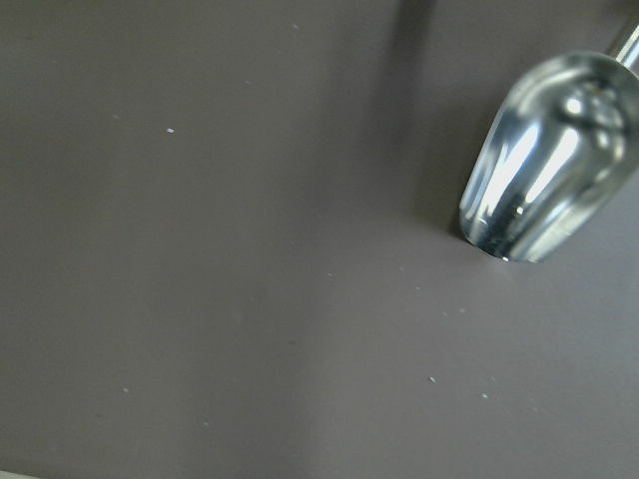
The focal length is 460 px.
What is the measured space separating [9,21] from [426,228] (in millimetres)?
363

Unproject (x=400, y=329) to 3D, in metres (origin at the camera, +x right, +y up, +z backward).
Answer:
(0.060, -0.068, -0.343)

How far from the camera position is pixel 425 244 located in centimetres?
34.5

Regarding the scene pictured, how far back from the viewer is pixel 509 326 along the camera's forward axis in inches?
13.43

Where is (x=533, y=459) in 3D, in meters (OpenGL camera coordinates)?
(0.156, -0.162, -0.337)

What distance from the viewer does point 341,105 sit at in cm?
35.1

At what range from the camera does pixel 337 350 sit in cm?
34.3

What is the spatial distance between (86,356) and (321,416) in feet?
0.600

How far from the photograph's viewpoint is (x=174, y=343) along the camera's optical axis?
1.137 ft

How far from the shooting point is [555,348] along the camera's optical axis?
1.114 ft

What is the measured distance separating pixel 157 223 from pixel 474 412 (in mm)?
276

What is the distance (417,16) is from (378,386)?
0.282 m

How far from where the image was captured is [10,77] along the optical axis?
35.9cm

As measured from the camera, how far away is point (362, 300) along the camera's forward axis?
1.130 feet

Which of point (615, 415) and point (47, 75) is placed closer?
point (615, 415)

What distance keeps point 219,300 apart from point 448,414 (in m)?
0.190

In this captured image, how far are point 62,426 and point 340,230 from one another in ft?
0.842

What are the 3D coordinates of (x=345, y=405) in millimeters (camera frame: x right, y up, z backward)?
(19, -124, -342)

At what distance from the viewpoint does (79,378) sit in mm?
347
